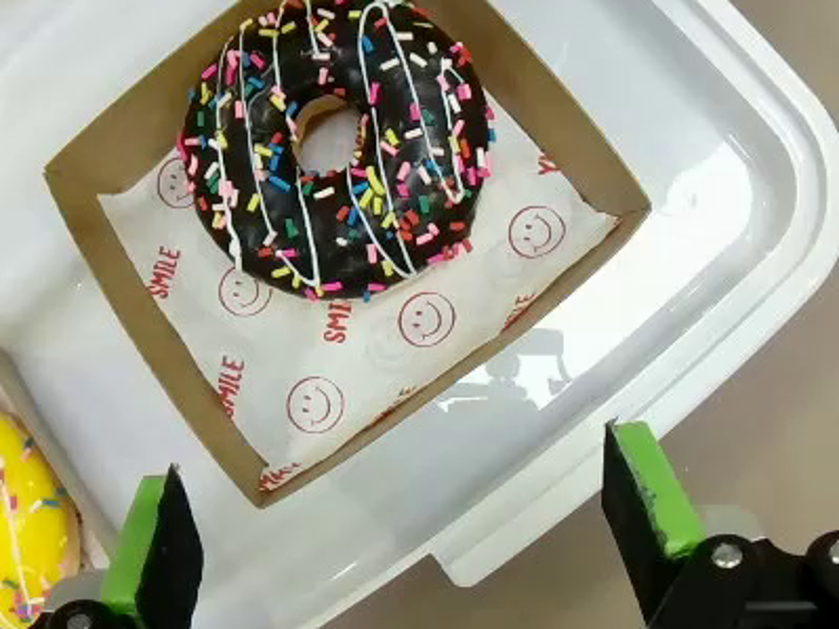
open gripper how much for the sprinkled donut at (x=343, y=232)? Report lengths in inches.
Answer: 4 inches
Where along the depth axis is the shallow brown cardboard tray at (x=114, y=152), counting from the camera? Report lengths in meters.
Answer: 0.25 meters
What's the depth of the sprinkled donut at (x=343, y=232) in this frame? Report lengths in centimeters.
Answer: 21 centimeters
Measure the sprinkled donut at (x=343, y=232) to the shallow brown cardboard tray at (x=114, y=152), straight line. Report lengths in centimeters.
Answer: 9 centimeters
